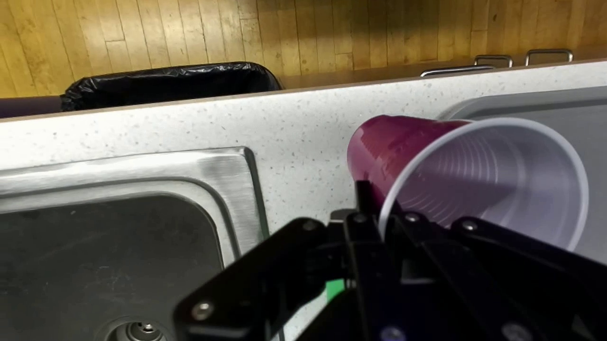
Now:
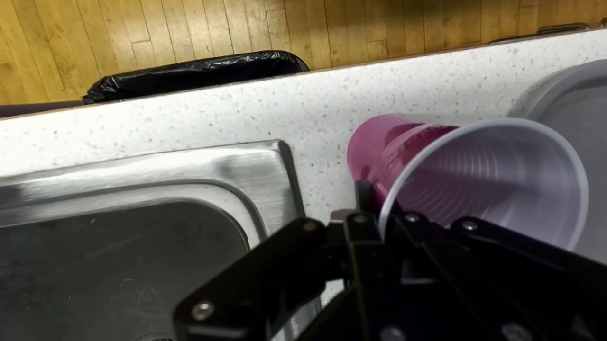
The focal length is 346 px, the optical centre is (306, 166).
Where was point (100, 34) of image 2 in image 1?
[74, 31]
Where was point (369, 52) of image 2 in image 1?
[336, 63]
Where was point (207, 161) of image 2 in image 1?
[185, 162]
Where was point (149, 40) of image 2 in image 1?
[123, 39]
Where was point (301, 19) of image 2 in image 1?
[273, 29]
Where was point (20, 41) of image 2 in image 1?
out of view
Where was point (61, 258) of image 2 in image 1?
[40, 246]
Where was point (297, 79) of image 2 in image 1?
[260, 99]
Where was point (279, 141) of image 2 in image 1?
[244, 147]
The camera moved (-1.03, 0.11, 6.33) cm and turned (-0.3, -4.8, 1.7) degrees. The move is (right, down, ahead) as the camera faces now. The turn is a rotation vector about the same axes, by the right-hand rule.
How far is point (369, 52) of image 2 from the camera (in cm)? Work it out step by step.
Same point in image 1: (336, 63)
Lens distortion: small
Corrected for the turn = (336, 63) rotated by (0.3, 4.8, -1.7) degrees = (362, 59)
Shift in x = 362 - 369 = -7 px, too small to triangulate
Estimated depth: about 106.3 cm
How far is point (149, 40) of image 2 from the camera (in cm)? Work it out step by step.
Same point in image 1: (123, 39)
Lens distortion: small
Corrected for the turn = (123, 39) rotated by (0.3, 4.8, -1.7) degrees = (155, 47)
Shift in y = 47 - 40 = 7 px, too small to triangulate
Estimated depth: about 102.2 cm
